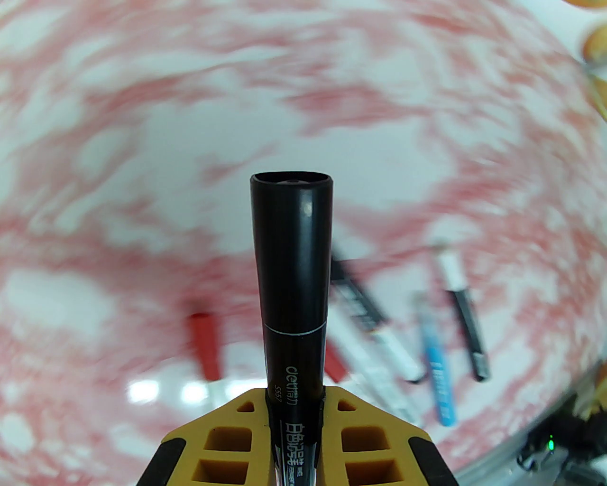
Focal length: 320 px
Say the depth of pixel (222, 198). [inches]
7.1
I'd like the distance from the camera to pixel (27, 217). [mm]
142
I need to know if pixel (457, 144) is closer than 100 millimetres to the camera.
No.
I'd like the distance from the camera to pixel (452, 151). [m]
0.232
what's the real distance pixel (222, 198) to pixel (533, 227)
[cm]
31.5
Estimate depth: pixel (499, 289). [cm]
25.1
